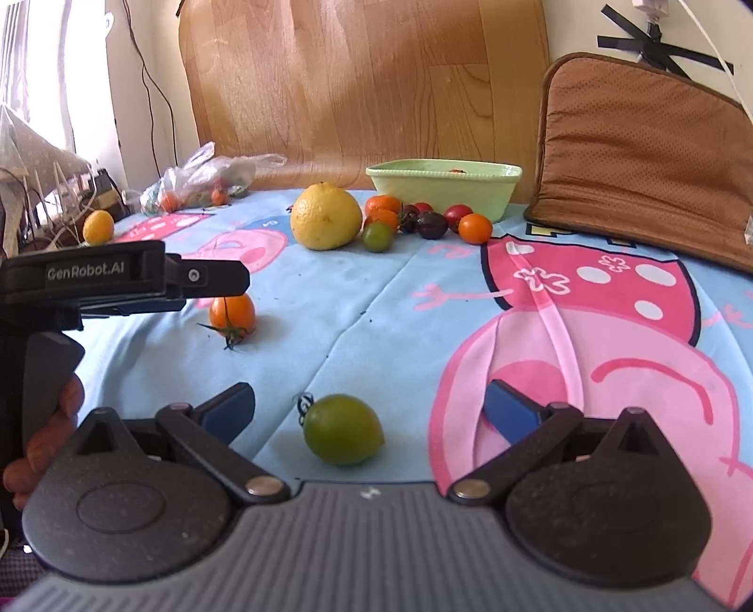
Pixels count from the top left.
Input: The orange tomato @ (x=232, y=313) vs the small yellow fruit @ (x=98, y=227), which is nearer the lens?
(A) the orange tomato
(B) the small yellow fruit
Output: A
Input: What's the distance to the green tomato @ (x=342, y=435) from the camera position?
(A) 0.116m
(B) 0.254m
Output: A
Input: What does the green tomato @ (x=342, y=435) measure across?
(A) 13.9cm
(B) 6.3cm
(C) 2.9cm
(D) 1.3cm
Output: C
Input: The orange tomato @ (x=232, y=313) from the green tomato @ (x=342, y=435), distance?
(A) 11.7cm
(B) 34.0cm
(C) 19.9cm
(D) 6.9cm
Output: A
